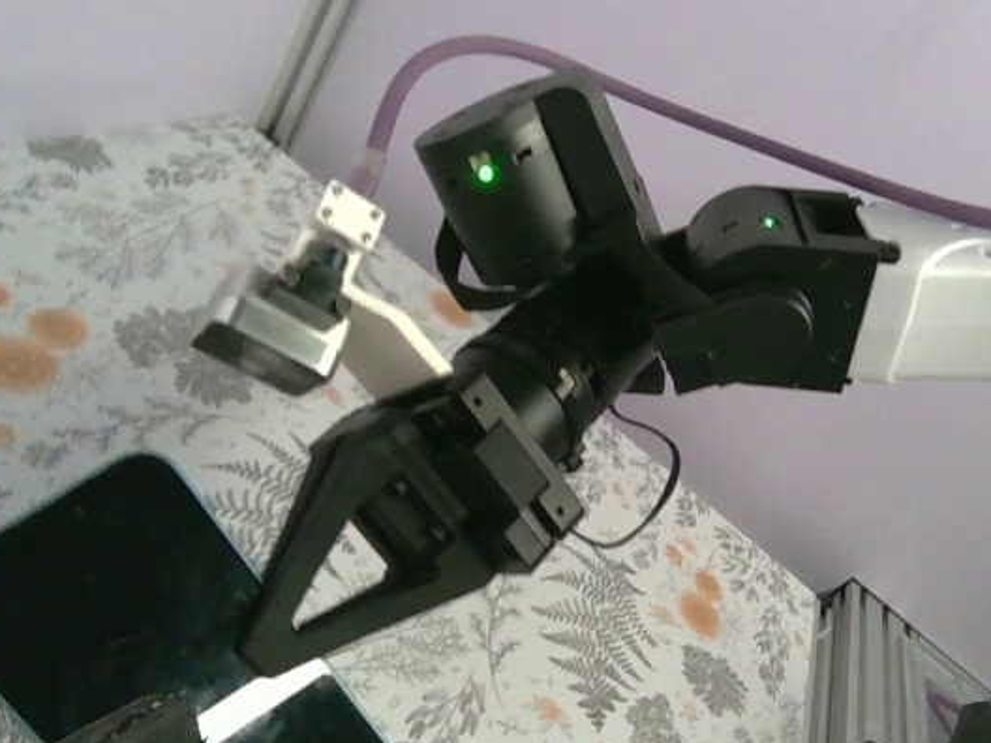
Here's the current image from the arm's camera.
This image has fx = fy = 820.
- How long is a straight line from the fingertips to the phone?
- approx. 19.4 cm
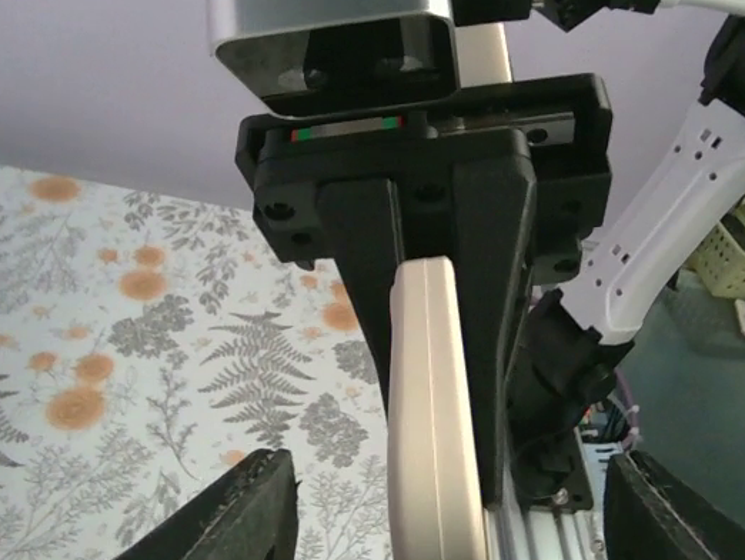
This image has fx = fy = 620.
- How long is a straight line from the fingertips to the beige phone case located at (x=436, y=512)?
- approx. 1.2 cm
